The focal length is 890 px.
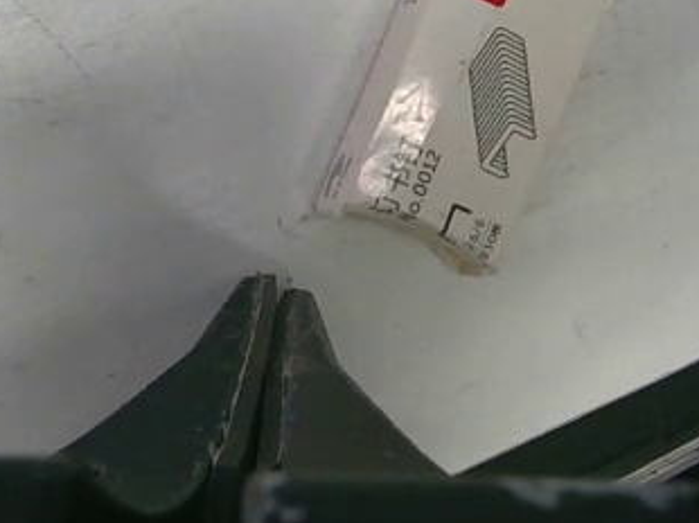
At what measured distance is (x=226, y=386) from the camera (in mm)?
98

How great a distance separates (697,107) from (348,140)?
0.078 meters

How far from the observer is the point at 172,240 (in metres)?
0.144

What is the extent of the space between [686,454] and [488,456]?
2.21 inches

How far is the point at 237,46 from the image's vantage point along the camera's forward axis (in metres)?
0.142

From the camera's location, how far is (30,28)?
129mm

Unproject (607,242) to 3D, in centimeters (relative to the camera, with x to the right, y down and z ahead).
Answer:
(5.1, -0.4, 17.8)

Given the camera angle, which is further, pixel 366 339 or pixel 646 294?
pixel 646 294

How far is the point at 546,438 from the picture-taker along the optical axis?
0.183 m

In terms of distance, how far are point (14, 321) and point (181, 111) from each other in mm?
42

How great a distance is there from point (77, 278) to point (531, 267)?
85 millimetres

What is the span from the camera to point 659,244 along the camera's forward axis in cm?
18.3

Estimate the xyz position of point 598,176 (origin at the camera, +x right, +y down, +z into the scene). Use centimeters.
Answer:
(4.8, -1.7, 17.4)

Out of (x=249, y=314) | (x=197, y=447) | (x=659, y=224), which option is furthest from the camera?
(x=659, y=224)

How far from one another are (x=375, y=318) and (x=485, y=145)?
1.50 inches

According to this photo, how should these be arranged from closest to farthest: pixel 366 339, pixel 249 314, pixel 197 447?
pixel 197 447
pixel 249 314
pixel 366 339

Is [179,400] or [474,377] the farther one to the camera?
[474,377]

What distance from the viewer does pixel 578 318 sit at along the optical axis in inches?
7.06

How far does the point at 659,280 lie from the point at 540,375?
0.033 meters

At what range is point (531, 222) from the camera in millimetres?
171

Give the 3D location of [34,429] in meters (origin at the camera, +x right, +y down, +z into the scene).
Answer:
(-0.051, 0.027, 0.142)

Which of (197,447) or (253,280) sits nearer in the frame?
(197,447)

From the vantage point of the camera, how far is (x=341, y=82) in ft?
0.492
